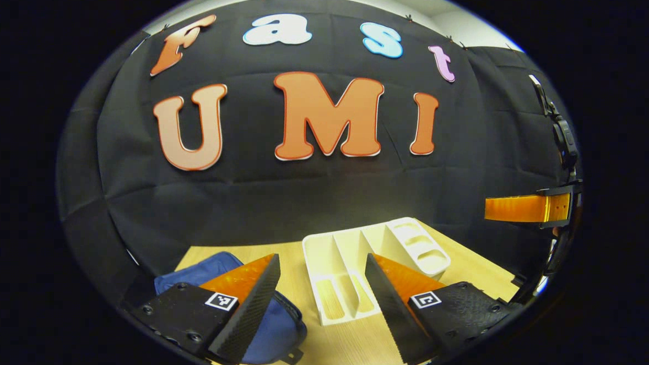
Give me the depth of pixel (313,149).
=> 0.500 meters
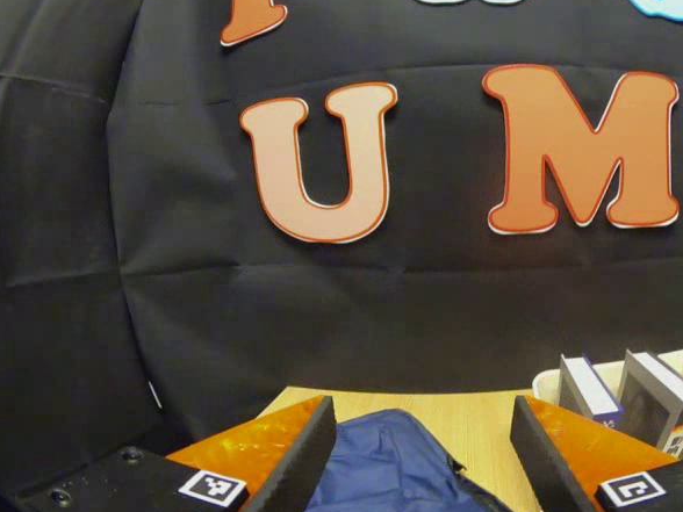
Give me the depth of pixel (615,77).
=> 0.430 meters
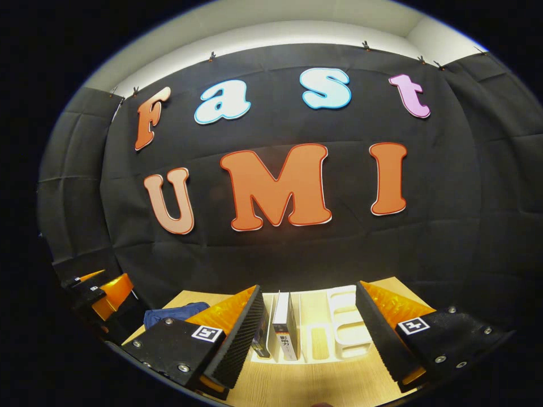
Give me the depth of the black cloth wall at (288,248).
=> 0.696 meters
